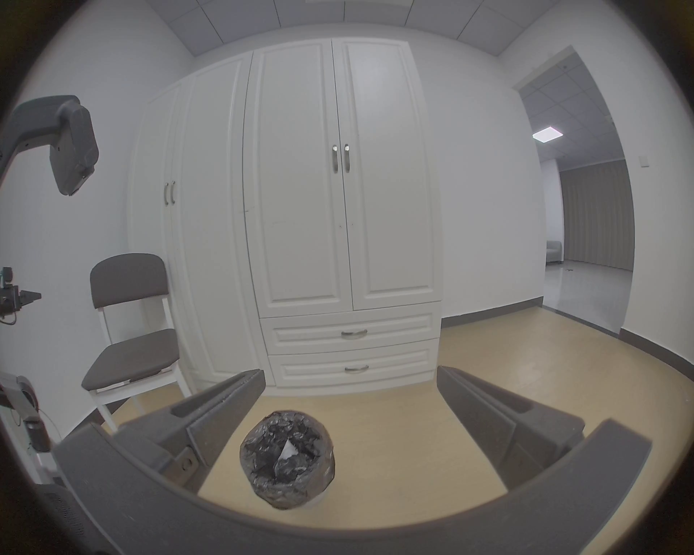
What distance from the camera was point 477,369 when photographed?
850 mm

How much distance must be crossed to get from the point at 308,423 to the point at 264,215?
72.0cm

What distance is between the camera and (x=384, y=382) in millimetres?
837

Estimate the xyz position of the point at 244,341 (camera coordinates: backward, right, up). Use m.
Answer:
(-0.759, -0.462, -0.289)

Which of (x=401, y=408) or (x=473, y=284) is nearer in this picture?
(x=401, y=408)

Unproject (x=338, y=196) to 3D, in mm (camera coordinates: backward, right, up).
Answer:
(-671, -30, 307)

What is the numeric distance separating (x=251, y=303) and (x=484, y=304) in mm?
1704

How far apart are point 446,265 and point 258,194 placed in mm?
1280

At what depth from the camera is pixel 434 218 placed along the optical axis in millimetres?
702

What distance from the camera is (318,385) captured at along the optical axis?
822mm

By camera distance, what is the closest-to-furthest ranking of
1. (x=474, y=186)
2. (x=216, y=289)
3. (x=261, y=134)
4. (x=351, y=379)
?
(x=261, y=134)
(x=216, y=289)
(x=351, y=379)
(x=474, y=186)

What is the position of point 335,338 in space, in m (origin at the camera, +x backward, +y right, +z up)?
(-0.773, -0.045, -0.257)

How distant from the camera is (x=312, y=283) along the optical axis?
727 mm

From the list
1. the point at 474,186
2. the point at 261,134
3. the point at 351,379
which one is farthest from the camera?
the point at 474,186

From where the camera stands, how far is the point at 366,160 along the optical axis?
64.8 centimetres

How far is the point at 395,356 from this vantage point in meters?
0.80

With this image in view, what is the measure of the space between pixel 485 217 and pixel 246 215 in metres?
1.61

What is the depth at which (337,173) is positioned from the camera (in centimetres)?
65.4

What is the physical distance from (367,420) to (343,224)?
0.81 meters

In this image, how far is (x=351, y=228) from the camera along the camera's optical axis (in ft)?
2.28

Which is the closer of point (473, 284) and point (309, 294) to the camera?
point (309, 294)

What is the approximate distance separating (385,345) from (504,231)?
141.1 centimetres

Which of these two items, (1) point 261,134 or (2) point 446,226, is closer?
(1) point 261,134
